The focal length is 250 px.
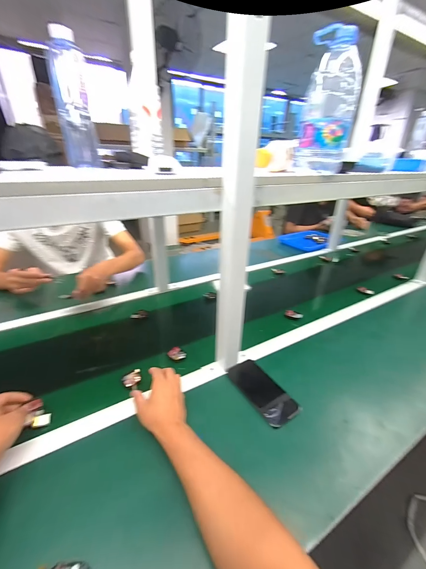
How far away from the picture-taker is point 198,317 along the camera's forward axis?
3.099 ft

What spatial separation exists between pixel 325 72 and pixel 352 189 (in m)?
0.253

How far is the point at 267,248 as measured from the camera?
1.408m

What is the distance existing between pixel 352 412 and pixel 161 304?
630mm

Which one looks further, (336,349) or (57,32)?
(336,349)

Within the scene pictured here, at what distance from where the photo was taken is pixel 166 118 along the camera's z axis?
7.619 feet

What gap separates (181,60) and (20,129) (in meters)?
1.720

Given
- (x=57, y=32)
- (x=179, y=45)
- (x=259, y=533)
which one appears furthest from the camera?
(x=179, y=45)

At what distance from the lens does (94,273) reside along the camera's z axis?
782 millimetres

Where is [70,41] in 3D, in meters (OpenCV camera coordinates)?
(-0.256, -0.438, 0.449)

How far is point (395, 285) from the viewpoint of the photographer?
95.5cm

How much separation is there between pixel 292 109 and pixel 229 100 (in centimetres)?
24.0

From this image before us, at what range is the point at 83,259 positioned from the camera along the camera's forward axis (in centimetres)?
108.5

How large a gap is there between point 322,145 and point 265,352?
0.479 m

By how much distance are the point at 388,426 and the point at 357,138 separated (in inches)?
45.31

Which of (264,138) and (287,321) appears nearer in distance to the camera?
(264,138)

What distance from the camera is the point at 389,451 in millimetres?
430

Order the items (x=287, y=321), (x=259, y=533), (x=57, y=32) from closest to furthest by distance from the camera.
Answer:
(x=259, y=533) → (x=57, y=32) → (x=287, y=321)

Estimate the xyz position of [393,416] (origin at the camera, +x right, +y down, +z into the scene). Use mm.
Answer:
(340, 249, 469)

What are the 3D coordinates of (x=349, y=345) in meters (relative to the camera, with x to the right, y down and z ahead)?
(0.369, 0.165, 0.672)

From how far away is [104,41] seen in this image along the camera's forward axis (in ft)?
6.353

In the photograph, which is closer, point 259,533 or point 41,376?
point 259,533

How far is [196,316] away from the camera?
0.943 meters
